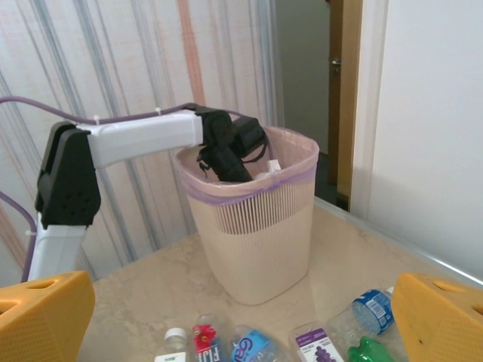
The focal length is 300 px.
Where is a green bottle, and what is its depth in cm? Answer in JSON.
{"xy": [370, 351], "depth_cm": 45.2}
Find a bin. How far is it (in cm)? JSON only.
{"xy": [253, 224], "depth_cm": 50.9}
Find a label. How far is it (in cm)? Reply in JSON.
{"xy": [315, 346], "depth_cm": 48.3}
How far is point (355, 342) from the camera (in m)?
0.482
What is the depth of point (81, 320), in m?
0.090
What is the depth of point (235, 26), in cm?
80.1
